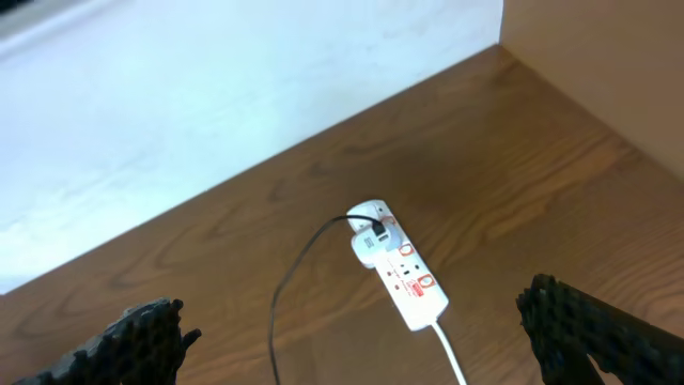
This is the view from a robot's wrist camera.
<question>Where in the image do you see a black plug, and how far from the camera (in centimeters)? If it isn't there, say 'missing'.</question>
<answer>375,228, 49.5 centimetres</answer>
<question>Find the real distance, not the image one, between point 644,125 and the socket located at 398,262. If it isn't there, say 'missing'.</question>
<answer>42.7 centimetres</answer>
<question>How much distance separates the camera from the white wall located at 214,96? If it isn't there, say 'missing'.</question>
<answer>56.4 centimetres</answer>
